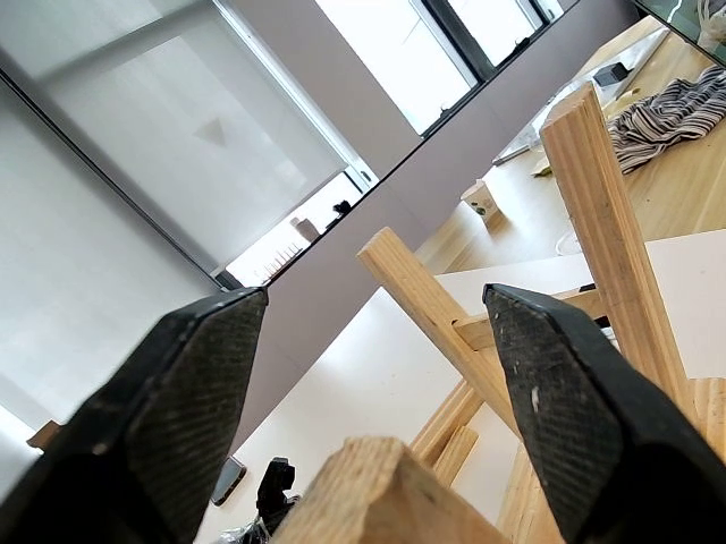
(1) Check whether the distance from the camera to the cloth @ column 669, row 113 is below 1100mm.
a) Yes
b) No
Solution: a
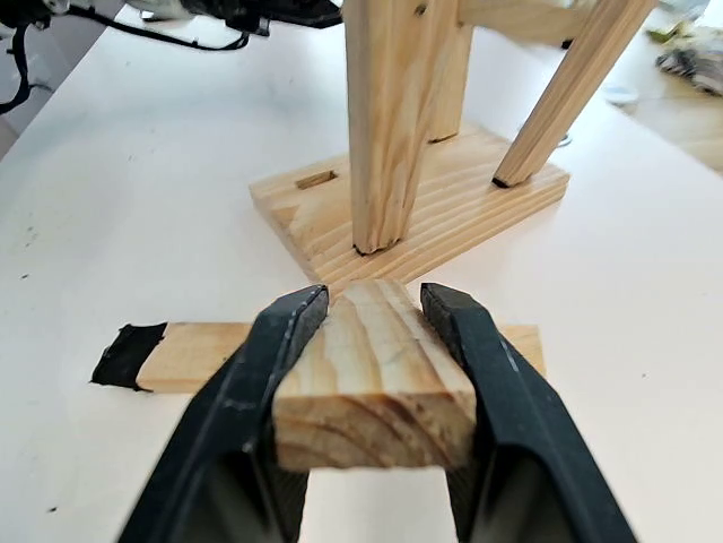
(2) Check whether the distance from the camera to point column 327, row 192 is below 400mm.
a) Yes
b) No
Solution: a
